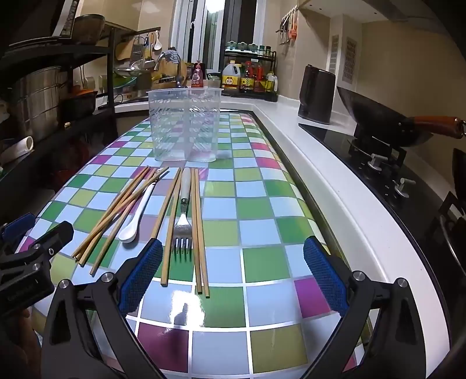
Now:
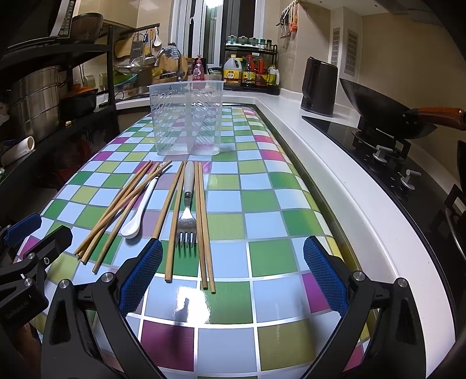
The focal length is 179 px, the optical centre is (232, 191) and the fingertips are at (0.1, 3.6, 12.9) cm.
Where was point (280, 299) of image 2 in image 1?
[273, 304]
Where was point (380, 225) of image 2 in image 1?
[372, 234]
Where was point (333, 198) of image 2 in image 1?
[327, 207]
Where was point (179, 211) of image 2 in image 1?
[176, 217]
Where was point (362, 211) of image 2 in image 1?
[355, 219]
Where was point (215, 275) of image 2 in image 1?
[209, 280]
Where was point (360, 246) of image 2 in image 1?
[352, 254]
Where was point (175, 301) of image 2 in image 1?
[171, 305]
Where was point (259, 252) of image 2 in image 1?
[253, 259]
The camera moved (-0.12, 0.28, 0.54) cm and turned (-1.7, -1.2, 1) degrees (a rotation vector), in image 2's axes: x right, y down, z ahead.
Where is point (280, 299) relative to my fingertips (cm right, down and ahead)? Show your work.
In image 1: (273, 304)
Lens distortion: too large to triangulate
Depth: about 14.3 cm
Right of the camera: about 4.5 cm
Down from the camera: about 10.2 cm
Offset = (right, down, depth) - fingertips = (4.5, 10.2, 14.3) - (0.1, 3.6, 12.9) = (4.4, 6.6, 1.4) cm
If I closed now, would that point be between the fingertips? no
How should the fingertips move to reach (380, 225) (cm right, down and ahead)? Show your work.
In image 1: (372, 234)
Lens distortion: too large to triangulate
Depth: about 14.6 cm
Right of the camera: about 16.4 cm
Down from the camera: about 3.8 cm
Offset = (right, down, depth) - fingertips = (16.4, 3.8, 14.6) - (0.1, 3.6, 12.9) = (16.3, 0.2, 1.7) cm
If I closed now, would that point be between the fingertips? no
